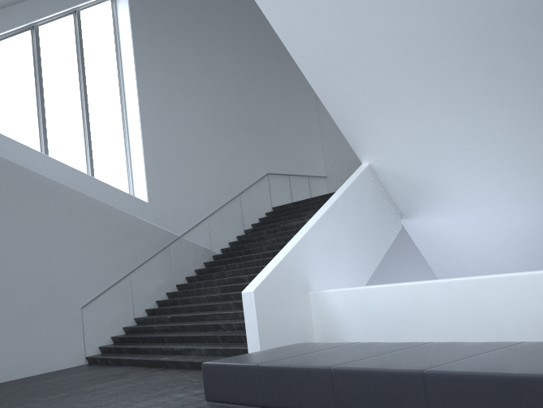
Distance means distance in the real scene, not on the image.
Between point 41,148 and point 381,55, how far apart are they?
8.87m

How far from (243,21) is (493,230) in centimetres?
1151

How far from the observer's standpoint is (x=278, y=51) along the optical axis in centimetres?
2457

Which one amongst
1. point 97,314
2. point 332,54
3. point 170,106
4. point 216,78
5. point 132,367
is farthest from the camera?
point 216,78

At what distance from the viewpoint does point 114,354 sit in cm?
1629

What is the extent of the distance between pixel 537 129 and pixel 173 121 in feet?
36.1

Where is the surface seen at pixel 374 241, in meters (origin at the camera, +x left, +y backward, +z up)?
(-2.30, -16.02, -0.84)

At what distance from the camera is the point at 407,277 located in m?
22.7

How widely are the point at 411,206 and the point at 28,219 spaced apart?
344 inches

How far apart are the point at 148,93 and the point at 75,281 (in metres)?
5.58

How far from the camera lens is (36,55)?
17457mm

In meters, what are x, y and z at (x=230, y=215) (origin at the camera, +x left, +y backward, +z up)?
(1.21, -21.31, -0.34)

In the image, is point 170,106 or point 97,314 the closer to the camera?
point 97,314

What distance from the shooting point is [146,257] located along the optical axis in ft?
60.8

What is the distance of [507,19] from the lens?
9.93 m

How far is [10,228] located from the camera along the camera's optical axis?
15.7 m

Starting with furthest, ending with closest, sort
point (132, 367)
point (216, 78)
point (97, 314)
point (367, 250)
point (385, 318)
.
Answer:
1. point (216, 78)
2. point (97, 314)
3. point (367, 250)
4. point (132, 367)
5. point (385, 318)

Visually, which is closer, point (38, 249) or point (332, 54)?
point (332, 54)

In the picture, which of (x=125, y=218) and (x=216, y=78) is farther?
(x=216, y=78)

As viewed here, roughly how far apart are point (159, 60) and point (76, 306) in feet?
23.7

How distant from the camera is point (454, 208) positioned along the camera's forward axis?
52.3 ft

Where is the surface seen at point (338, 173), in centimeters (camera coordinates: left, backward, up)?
(-237, -2516, 107)

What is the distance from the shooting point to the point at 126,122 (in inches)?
762
